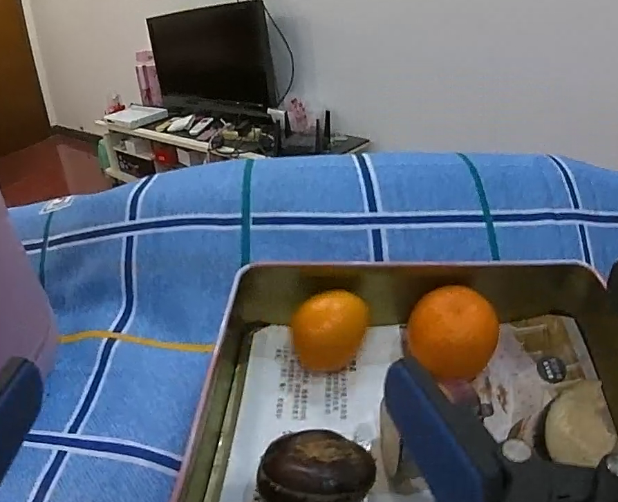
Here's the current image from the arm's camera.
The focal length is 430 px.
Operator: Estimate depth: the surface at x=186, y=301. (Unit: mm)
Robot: I'd estimate 243 mm.
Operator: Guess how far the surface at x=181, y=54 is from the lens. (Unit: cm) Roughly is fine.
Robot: Maybe 176 cm.
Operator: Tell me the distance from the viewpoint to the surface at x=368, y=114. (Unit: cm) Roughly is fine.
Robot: The camera is 151 cm from the surface at x=368, y=114.
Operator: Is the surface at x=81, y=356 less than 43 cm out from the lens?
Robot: yes
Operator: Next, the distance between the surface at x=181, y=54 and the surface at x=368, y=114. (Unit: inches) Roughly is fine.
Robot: Approximately 37 in.
